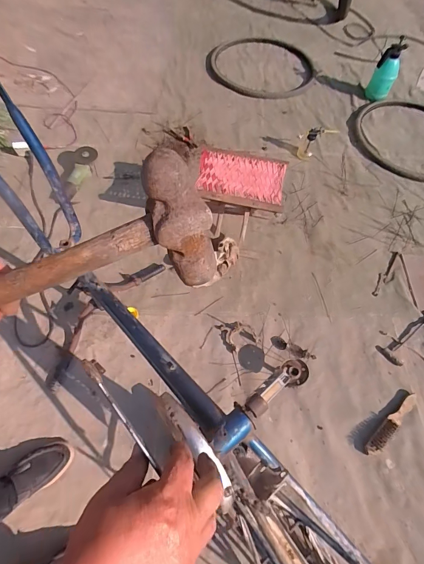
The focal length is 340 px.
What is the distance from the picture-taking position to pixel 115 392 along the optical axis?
1.10m

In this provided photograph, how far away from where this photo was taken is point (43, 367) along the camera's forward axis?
3.589 feet

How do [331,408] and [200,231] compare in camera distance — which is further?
[331,408]

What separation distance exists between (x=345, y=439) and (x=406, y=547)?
292mm

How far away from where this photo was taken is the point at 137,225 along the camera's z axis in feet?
0.82

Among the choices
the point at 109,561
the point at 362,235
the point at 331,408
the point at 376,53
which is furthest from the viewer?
the point at 376,53

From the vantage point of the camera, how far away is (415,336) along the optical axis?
1.18 m

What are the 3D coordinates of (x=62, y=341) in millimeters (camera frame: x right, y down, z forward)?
(-504, 199, 1136)

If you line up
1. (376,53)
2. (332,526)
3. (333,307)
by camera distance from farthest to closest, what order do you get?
(376,53), (333,307), (332,526)

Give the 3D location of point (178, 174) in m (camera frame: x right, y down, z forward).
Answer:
(-0.021, -0.070, 0.219)

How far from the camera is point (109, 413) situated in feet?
3.43

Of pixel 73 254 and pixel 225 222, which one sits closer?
pixel 73 254

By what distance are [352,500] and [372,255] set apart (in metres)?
0.84

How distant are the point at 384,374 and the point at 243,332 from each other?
48.5cm

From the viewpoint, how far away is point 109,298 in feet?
2.36

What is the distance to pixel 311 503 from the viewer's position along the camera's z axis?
1.647 ft

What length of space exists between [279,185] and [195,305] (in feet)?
1.64

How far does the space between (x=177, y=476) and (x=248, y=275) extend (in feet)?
3.37

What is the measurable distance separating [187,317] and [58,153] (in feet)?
3.37

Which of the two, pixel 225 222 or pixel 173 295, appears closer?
pixel 173 295

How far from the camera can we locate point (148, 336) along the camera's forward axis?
627mm

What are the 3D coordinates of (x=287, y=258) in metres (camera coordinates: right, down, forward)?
(0.293, -0.091, 1.320)

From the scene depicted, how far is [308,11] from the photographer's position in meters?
1.95
